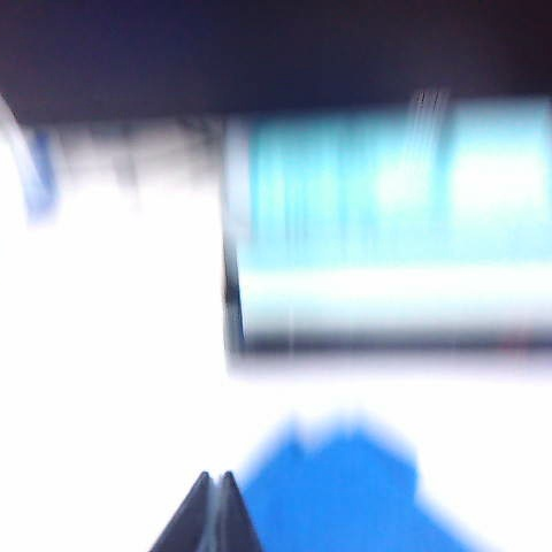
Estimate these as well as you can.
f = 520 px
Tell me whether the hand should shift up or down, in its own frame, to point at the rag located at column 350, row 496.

Down.

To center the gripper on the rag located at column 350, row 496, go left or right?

Right.

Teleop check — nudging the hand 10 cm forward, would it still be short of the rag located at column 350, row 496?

Yes.

